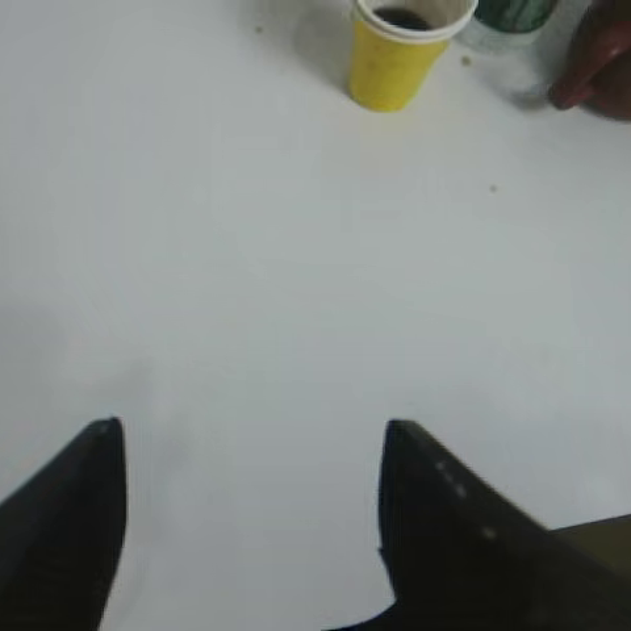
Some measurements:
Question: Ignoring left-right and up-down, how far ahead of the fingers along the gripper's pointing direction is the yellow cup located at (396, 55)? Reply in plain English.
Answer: Around 30.2 centimetres to go.

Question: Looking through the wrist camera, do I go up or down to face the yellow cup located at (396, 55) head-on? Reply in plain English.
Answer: Nudge it up.

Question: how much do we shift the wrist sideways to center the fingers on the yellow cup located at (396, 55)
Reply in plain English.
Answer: Roughly 8.9 centimetres to the right for the yellow cup located at (396, 55).

